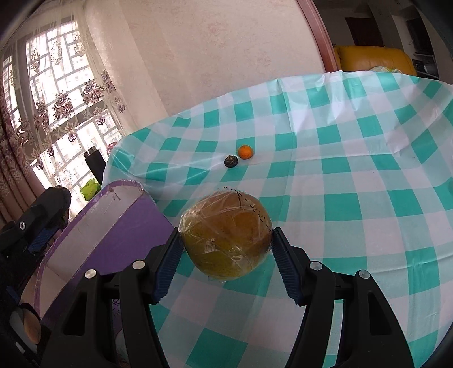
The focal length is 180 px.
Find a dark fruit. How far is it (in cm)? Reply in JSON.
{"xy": [232, 160], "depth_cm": 43.8}
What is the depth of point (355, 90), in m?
0.305
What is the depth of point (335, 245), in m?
0.179
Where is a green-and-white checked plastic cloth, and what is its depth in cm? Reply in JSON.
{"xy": [350, 168], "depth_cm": 27.0}
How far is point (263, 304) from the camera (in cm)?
15.8
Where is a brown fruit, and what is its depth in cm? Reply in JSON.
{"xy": [227, 230], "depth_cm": 9.9}
